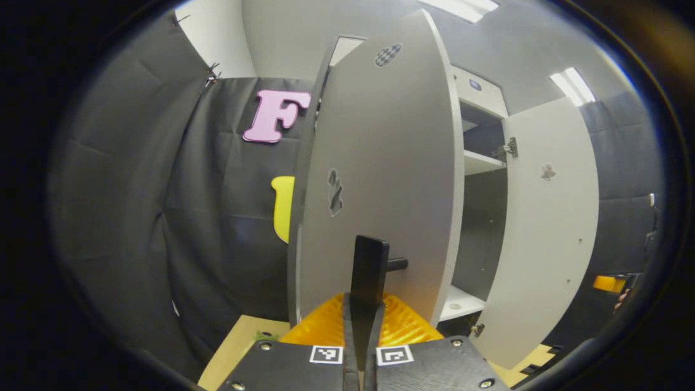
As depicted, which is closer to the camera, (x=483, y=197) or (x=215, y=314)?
(x=483, y=197)

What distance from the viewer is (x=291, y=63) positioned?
1.627 m

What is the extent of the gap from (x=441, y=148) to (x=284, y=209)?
27.79 inches

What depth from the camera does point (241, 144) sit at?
752mm

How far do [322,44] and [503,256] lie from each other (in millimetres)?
2133

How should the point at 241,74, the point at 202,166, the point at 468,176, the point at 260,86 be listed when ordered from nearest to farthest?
the point at 468,176 → the point at 202,166 → the point at 260,86 → the point at 241,74

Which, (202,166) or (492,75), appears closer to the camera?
(492,75)

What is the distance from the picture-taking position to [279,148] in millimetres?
793

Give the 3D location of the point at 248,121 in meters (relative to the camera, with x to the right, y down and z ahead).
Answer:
(-0.446, -0.372, 0.772)

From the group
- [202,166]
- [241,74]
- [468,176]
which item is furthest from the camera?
[241,74]

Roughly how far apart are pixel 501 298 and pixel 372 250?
0.531m

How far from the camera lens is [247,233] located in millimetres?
720

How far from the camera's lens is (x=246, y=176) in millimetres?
745

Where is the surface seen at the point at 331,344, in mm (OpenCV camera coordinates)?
(-10, 85, 75)

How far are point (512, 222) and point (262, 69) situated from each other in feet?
8.247

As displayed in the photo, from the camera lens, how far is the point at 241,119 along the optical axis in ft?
2.501

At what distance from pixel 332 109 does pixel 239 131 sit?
66.6 centimetres

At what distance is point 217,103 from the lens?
0.730 meters

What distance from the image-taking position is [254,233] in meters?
0.727

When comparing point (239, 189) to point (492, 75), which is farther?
point (239, 189)

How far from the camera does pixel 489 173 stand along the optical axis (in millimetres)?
500

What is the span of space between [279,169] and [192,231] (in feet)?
1.614

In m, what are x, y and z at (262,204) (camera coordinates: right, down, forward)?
(-0.338, 0.038, 0.748)
